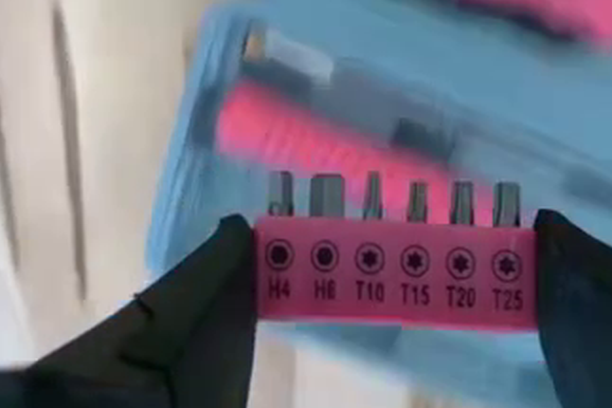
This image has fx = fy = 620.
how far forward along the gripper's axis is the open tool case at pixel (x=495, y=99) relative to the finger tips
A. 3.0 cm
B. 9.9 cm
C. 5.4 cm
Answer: B
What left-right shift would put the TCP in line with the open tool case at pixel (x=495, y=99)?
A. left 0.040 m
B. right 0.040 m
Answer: B
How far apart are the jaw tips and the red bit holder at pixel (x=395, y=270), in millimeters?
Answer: 4 mm
